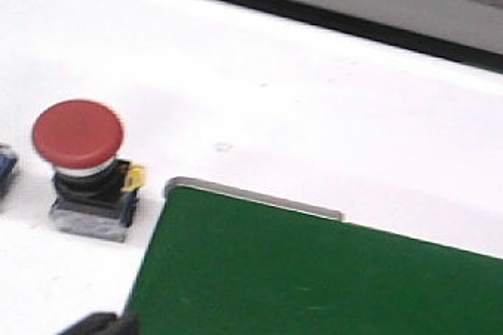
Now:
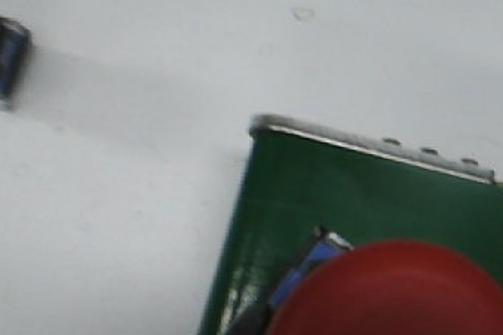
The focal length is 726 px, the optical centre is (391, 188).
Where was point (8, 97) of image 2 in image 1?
[0, 198]
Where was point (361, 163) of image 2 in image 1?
[238, 206]
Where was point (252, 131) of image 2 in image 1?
[168, 189]
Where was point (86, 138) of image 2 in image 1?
[50, 231]
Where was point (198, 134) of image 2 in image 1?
[135, 226]
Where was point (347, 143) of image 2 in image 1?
[229, 192]
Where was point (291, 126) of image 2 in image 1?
[188, 182]
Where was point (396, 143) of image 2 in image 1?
hidden
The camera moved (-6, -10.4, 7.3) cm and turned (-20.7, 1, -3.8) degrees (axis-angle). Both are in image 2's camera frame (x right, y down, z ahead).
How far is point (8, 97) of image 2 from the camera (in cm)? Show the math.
In image 1: (0, 198)
Lens distortion: small
Without the rotation = (0, 198) rotated by (20.7, -1, 3.8) degrees = (-36, -106)
Disparity in y = -106 − 97 = -203 px
Pixels from centre = -106 − 188 = -294 px
Depth = (focal length × move down − pixels from centre × move ahead) / disparity = (726 × (-10.4) − (-294) × 7.3) / (-203) = (-7550.4 − (-2146.2)) / (-203) = -5404.2 / (-203) = 26.6 cm
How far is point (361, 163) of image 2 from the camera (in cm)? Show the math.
In image 1: (238, 206)
Lens distortion: small
Without the rotation = (238, 206) rotated by (20.7, -1, 3.8) degrees = (223, -78)
Disparity in y = -78 − 163 = -241 px
Pixels from centre = -78 − 188 = -266 px
Depth = (focal length × move down − pixels from centre × move ahead) / disparity = (726 × (-10.4) − (-266) × 7.3) / (-241) = (-7550.4 − (-1941.8)) / (-241) = -5608.6 / (-241) = 23.3 cm
